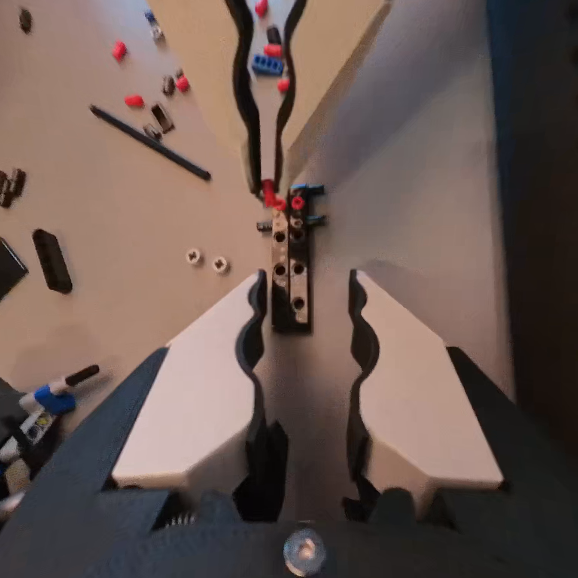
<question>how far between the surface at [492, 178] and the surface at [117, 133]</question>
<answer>Going straight from the surface at [492, 178] to the surface at [117, 133] covers 204 mm.</answer>
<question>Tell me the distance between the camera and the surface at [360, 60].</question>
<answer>In this image, the depth of the surface at [360, 60] is roughly 99 mm.</answer>
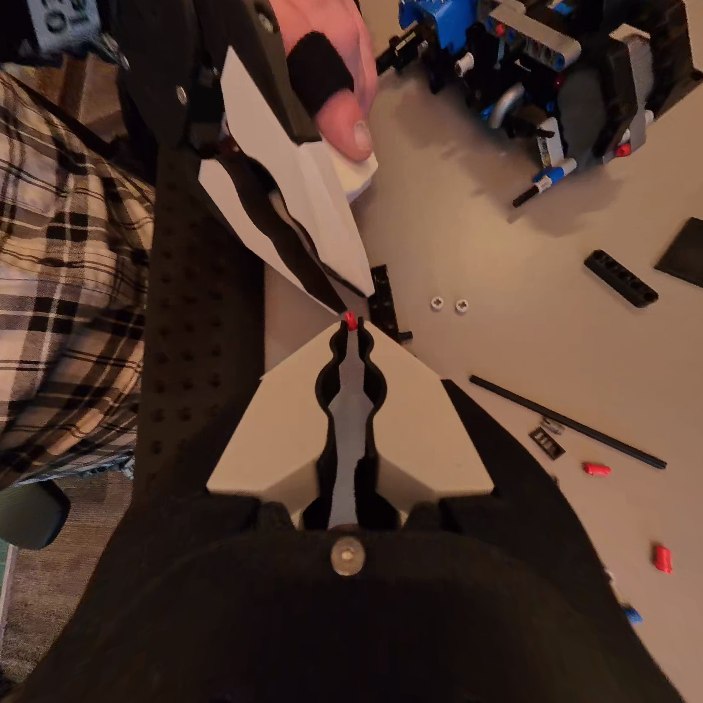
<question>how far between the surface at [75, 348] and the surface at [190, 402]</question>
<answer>Going straight from the surface at [75, 348] to the surface at [190, 402] covers 115 mm.</answer>
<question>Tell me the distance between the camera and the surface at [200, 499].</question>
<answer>In this image, the depth of the surface at [200, 499] is roughly 61 mm.</answer>
